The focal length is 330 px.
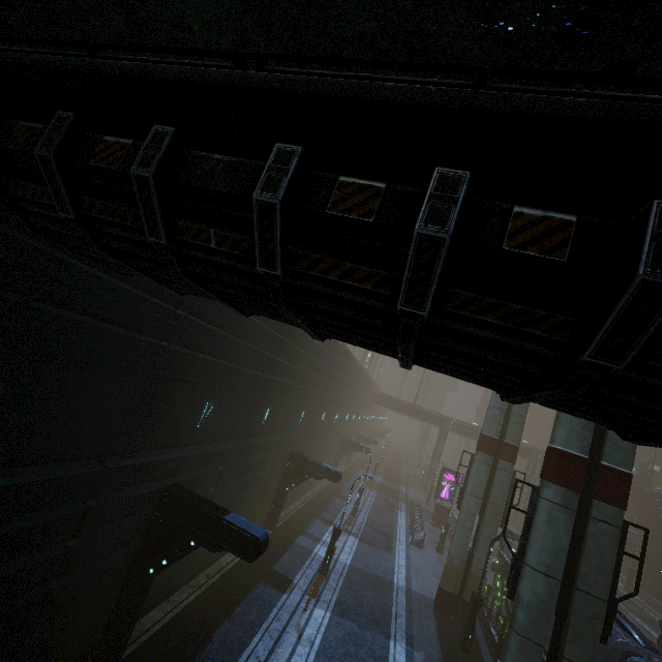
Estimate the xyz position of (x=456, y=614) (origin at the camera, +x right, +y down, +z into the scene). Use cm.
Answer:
(696, 1574, 1834)

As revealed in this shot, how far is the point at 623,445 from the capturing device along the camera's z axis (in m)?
10.2

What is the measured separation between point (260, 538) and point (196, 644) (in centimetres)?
565

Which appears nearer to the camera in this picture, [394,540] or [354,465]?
[394,540]

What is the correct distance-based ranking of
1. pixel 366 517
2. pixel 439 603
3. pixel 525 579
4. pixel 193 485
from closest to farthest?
1. pixel 525 579
2. pixel 193 485
3. pixel 439 603
4. pixel 366 517

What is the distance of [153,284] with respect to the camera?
25.2ft

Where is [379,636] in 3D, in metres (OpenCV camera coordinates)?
(2.15, 13.69, 14.83)

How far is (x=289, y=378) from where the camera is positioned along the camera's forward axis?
17547 mm

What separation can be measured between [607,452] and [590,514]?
194 centimetres

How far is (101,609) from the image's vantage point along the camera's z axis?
9602mm

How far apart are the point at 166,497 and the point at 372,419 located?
66.6 m

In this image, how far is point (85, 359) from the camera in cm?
671

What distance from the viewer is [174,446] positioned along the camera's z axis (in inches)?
414

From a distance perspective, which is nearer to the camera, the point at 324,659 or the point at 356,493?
the point at 324,659

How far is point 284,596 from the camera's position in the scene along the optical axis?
15203 millimetres

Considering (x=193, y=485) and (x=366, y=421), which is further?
(x=366, y=421)

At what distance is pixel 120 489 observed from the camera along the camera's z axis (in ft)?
28.2

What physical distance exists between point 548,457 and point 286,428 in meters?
13.7

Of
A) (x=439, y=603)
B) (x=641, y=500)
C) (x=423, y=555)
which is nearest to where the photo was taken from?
(x=439, y=603)

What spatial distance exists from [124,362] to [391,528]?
29459 millimetres

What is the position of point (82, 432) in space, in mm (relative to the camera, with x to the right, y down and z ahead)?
(-5510, 2257, 7332)

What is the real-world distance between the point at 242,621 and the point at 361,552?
38.4ft

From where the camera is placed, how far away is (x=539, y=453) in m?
49.2
